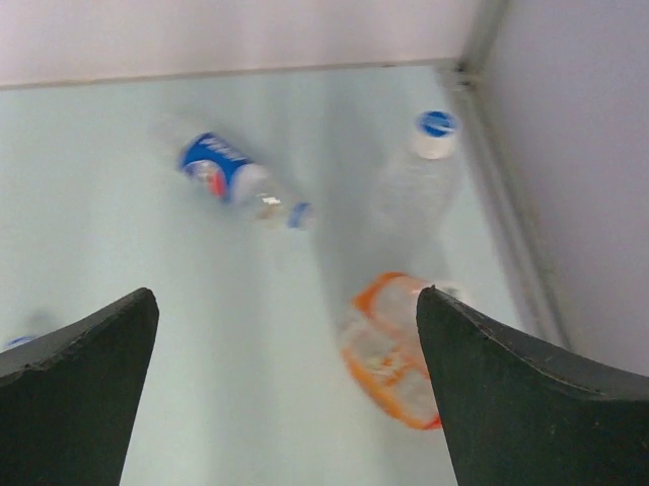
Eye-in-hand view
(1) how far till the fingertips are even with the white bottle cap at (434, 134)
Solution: 16.9 cm
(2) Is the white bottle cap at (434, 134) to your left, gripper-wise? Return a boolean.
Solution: false
